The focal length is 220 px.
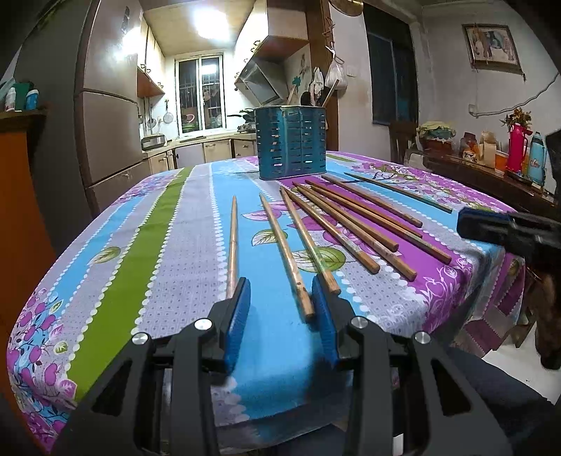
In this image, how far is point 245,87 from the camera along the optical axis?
8.694ft

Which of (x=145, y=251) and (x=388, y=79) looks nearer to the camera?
(x=145, y=251)

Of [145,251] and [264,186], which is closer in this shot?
[145,251]

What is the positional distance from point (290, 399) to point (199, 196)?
0.32 m

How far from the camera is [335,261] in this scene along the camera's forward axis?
15.8 centimetres

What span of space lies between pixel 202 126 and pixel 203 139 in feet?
2.02

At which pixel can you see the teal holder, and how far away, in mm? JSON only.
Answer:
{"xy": [290, 141], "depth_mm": 377}

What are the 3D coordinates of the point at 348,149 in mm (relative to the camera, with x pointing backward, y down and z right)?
(-1515, -632, 520)

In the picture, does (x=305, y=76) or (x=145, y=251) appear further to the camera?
(x=305, y=76)

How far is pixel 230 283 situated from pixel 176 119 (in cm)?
357.8

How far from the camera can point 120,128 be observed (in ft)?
2.21

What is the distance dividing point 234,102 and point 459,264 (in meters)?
3.63

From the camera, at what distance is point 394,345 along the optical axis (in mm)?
63

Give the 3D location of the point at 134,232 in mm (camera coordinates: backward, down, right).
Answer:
(-228, 0, -186)

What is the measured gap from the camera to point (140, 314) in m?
0.11

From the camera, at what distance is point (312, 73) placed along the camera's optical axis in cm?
140.6

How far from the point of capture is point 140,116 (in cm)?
225.4

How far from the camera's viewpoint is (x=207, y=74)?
2.67 meters

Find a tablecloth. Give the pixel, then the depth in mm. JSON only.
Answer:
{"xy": [168, 245], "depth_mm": 192}
